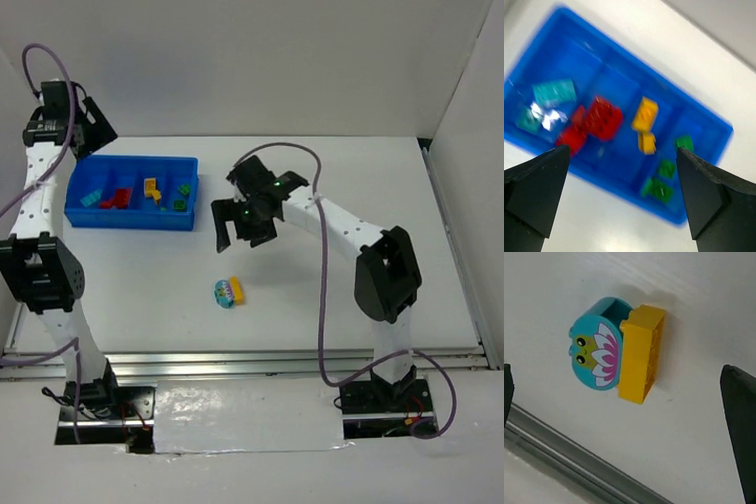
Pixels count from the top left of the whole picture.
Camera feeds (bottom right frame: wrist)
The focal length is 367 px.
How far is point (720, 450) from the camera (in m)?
0.30
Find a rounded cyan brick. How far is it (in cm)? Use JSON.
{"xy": [594, 351], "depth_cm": 25.6}
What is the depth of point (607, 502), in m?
0.38
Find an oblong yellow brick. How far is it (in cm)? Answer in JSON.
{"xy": [641, 353], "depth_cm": 24.3}
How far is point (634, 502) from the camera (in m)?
0.37
